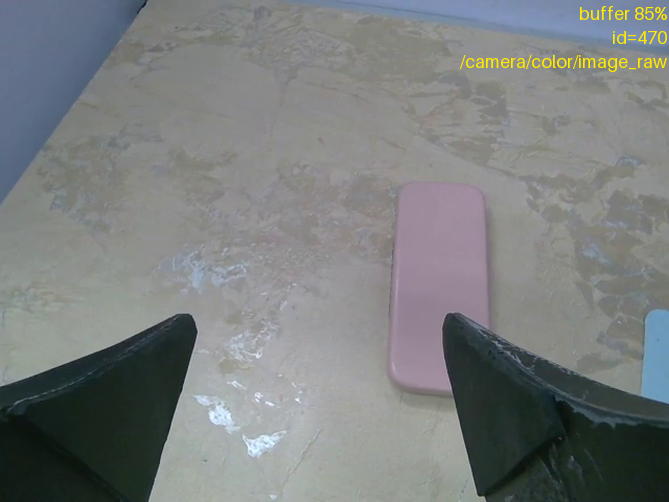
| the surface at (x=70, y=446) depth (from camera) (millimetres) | 78 |
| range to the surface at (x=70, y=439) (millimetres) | 78 |
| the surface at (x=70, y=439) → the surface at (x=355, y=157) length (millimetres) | 336 |
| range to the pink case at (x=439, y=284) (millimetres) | 295 |
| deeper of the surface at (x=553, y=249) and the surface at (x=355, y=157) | surface at (x=355, y=157) |
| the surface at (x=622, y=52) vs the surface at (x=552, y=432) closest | surface at (x=552, y=432) |
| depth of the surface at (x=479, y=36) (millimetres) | 434 |
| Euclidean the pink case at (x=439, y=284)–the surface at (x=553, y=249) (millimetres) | 111 |
